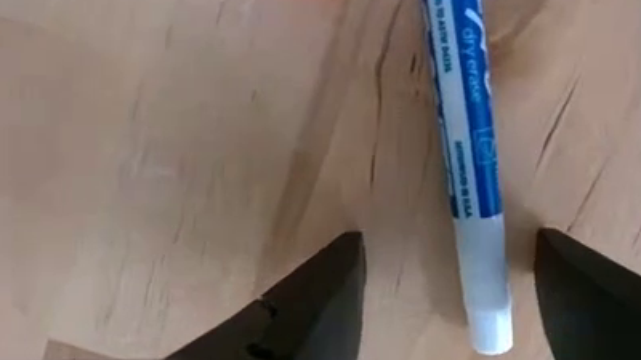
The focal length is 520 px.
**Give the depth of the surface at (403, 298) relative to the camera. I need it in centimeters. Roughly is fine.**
9 centimeters

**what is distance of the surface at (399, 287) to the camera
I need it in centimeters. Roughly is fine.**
9 centimeters

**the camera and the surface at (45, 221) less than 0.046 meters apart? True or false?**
false

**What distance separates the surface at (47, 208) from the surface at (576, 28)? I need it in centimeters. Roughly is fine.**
9 centimeters

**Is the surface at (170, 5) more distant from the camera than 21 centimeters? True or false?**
false

